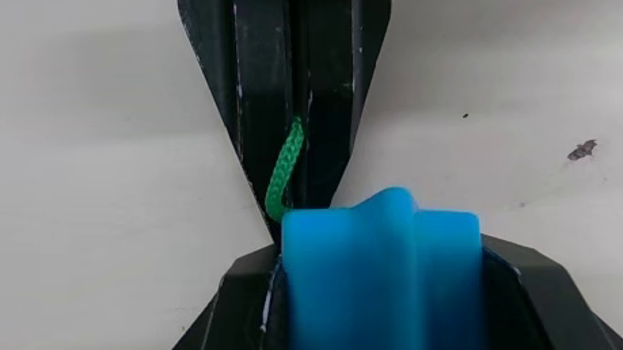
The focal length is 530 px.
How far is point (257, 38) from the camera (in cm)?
8.0
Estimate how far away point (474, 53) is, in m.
0.12
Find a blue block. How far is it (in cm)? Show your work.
Location: (384, 293)
Endpoints: (290, 298), (482, 287)
Size in the image = √((482 - 290)² + (298 - 287)²) = 192 px
Real size ≈ 2.9 cm
Distance from the camera = focal length × real size / size in the image = 530 × 2.9 / 192 = 8.0 cm
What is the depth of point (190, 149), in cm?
10.6
